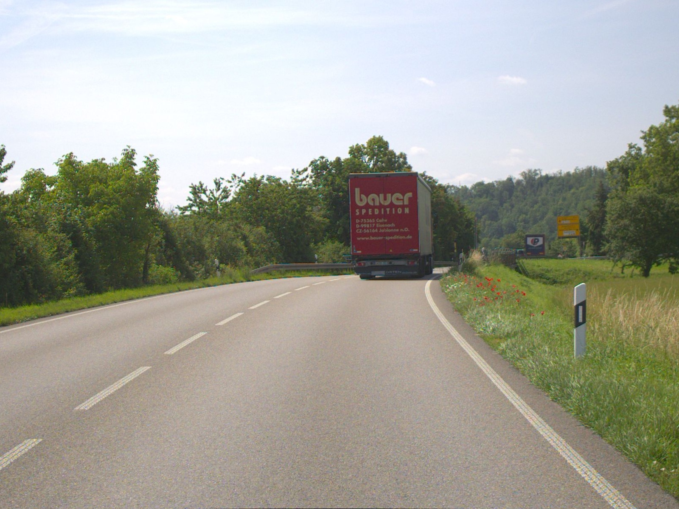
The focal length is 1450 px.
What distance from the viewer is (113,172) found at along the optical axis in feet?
178

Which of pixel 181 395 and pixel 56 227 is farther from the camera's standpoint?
pixel 56 227

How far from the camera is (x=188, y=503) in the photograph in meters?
8.19

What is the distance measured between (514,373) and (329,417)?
4290mm

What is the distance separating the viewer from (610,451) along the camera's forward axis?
10304 millimetres

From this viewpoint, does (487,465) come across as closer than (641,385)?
Yes

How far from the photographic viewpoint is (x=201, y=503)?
8232 mm

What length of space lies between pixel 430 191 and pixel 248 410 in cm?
4042

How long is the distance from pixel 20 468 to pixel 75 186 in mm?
45367

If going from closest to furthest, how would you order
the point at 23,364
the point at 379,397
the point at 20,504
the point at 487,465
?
the point at 20,504, the point at 487,465, the point at 379,397, the point at 23,364

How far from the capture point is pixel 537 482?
895 cm

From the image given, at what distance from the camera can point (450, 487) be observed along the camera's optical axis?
8830 mm

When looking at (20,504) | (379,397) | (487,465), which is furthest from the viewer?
(379,397)

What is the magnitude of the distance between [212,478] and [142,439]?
177 centimetres

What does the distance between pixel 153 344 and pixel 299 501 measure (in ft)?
39.4

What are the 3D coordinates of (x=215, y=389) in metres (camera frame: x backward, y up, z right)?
(-14.16, -1.30, -1.21)

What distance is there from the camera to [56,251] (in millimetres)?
41278

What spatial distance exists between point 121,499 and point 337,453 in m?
2.15

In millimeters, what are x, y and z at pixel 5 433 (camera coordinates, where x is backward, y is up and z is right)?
(-11034, -1356, -2543)

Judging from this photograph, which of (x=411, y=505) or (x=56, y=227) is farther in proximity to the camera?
(x=56, y=227)

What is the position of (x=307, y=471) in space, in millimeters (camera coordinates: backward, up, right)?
(-9296, -1375, -205)

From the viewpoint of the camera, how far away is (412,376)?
1549cm

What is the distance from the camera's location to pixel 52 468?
30.6ft
